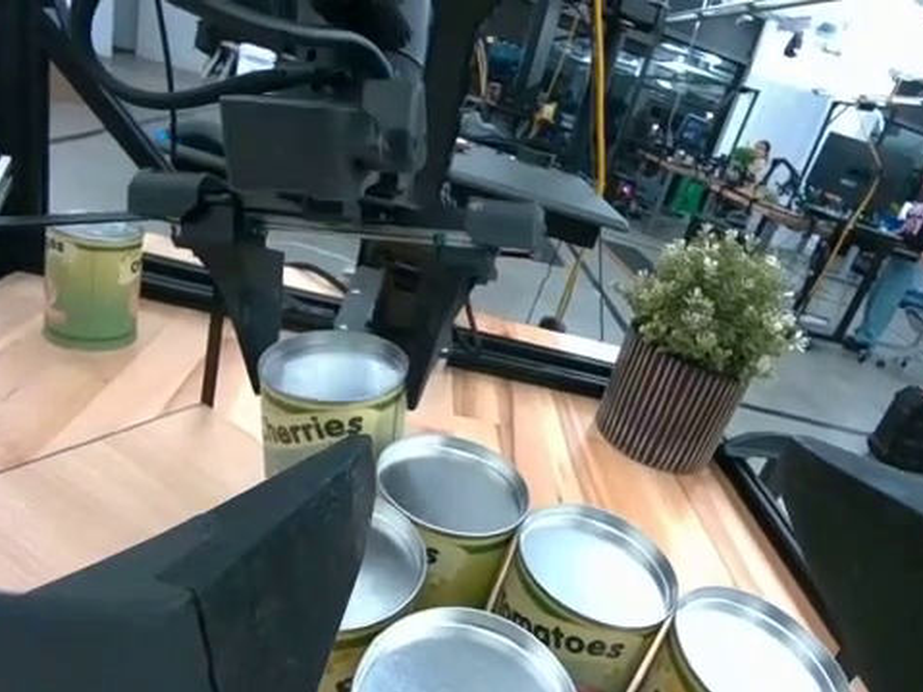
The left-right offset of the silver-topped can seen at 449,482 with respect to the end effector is 45 millimeters to the left.
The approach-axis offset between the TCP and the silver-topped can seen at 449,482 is 136 millimeters.
